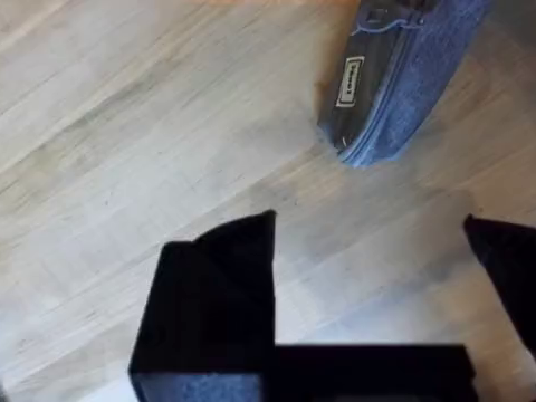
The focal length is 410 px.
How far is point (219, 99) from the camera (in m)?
0.36
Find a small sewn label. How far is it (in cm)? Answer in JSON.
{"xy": [353, 61], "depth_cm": 30.9}
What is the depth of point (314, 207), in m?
0.36
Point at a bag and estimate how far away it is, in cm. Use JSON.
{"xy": [410, 37], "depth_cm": 26.5}
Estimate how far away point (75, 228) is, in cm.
39.0
